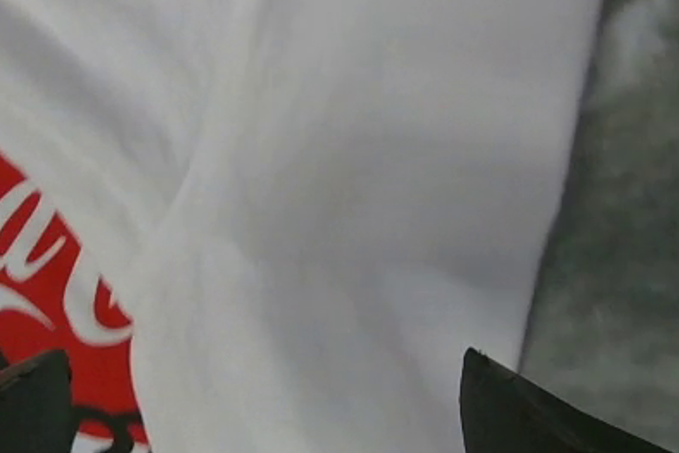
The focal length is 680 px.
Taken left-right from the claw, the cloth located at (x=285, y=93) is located 0.4 cm to the right.
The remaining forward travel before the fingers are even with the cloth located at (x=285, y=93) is 6.3 cm.
